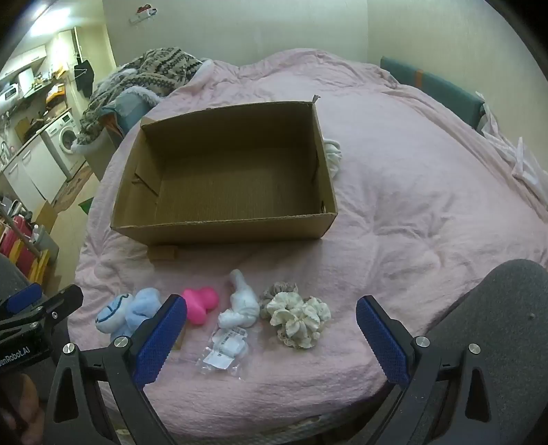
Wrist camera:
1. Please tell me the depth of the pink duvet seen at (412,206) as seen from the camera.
319 mm.
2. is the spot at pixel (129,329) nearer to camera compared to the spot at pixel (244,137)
Yes.
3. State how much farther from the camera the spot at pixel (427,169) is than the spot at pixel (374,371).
234 mm.
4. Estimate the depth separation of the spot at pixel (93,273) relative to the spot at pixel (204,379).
115 mm.
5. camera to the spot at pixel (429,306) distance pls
178 mm.
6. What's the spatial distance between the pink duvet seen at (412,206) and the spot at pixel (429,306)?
200 mm.
